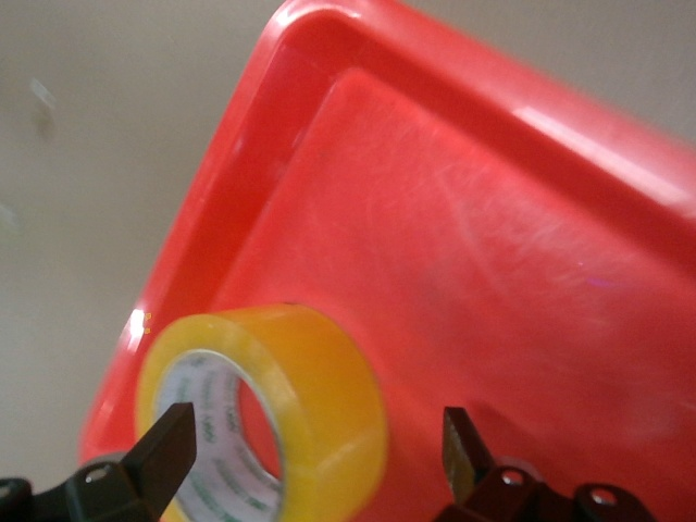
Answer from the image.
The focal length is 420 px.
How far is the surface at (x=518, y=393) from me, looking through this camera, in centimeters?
Estimated at 15.7 centimeters.

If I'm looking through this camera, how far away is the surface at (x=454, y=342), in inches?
That's 6.7 inches.

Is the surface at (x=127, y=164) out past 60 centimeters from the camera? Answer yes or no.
No.

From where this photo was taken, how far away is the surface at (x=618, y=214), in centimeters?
Looks like 13.3 centimeters.

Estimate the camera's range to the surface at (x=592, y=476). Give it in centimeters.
It's about 14.5 centimeters away.

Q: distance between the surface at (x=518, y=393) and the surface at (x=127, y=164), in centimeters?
It's about 28.2 centimeters.

